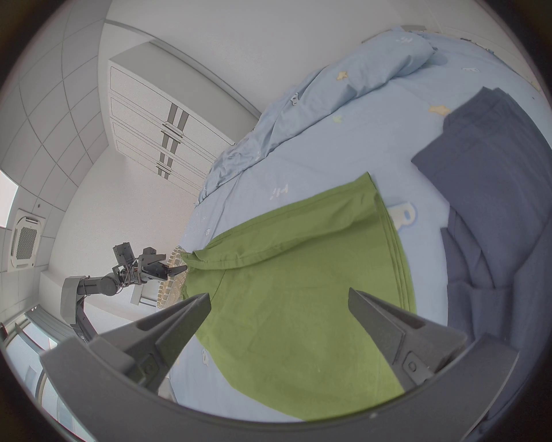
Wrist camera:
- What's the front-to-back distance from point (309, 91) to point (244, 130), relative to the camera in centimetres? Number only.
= 88
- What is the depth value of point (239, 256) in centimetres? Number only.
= 28
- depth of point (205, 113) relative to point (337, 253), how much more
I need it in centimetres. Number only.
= 83
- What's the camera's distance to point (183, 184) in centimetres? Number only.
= 201
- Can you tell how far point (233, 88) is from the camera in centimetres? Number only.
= 112
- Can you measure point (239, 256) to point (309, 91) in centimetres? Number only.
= 52
